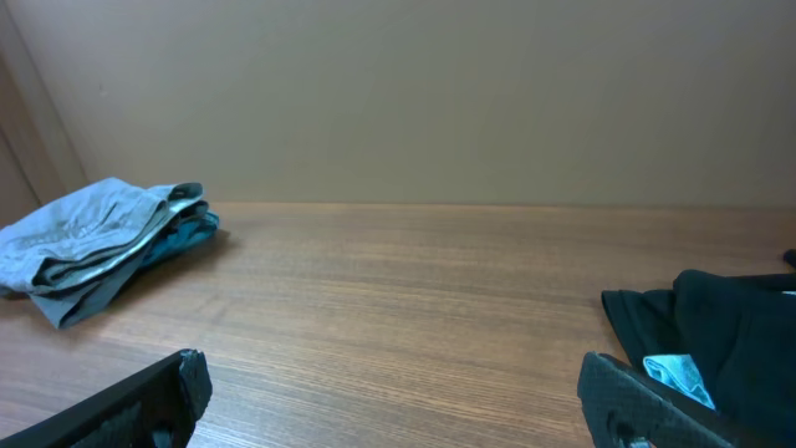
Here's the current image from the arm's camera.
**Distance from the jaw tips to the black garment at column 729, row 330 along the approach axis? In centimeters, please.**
17.2 cm

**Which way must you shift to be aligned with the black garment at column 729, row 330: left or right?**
right

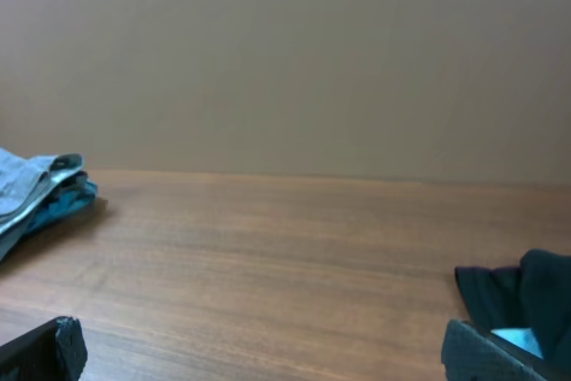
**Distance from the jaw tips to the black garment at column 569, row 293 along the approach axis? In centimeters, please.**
20.3 cm

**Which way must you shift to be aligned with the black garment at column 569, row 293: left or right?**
right

